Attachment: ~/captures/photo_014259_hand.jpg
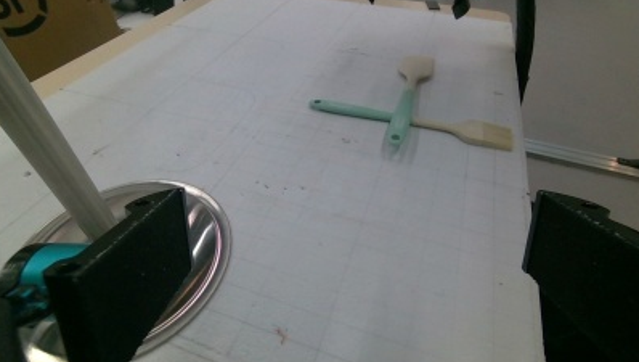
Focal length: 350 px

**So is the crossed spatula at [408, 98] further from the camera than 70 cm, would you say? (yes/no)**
no

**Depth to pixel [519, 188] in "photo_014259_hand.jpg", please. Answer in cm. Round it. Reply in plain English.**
About 29 cm from the camera.

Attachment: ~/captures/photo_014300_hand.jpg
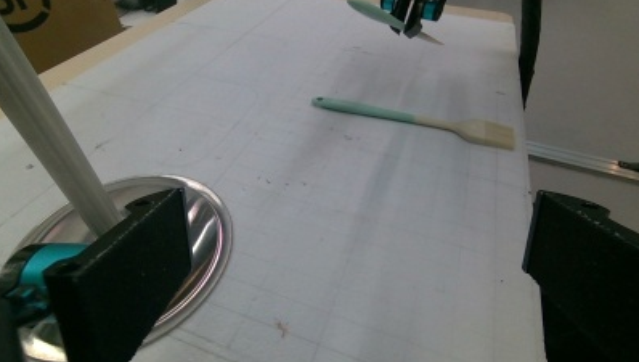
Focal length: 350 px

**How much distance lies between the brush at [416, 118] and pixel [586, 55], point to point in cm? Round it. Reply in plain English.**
About 216 cm apart.

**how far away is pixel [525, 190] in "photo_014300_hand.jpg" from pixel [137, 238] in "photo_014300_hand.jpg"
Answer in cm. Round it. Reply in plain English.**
Just about 30 cm.

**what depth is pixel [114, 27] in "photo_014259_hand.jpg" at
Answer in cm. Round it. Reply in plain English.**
Close to 166 cm.

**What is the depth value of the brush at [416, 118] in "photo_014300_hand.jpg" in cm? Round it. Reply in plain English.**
That's 35 cm.

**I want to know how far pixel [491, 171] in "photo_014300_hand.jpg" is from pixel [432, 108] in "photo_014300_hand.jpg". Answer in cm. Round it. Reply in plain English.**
~10 cm

